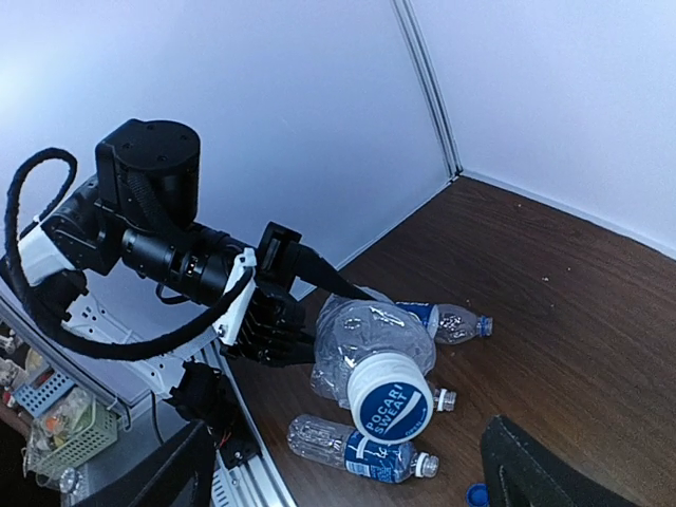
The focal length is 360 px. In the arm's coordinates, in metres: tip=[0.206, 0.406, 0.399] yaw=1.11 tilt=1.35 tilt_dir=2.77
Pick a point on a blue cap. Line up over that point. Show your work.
Blue cap: pixel (477, 493)
Where the gripper would land: below the picture
Offset right in the picture ~ 0.021 m
Offset up in the picture ~ 0.059 m
Picture right, in the arm's axes = (cos(yaw), sin(yaw)) = (cos(1.11), sin(1.11)) = (0.445, 0.896)
Picture up, in the arm's axes = (-sin(yaw), cos(yaw)) = (-0.896, 0.445)
Move = offset right * picture right + offset up * picture up = 0.021 * (0.445, 0.896) + 0.059 * (-0.896, 0.445) = (-0.044, 0.045) m
Target = tip + move = (0.206, 0.406) + (-0.044, 0.045) = (0.162, 0.451) m
Distance to move = sqrt((-0.044)**2 + 0.045**2) = 0.063 m
Lined up to begin with (within 0.02 m)? 0.063 >= 0.02, so no
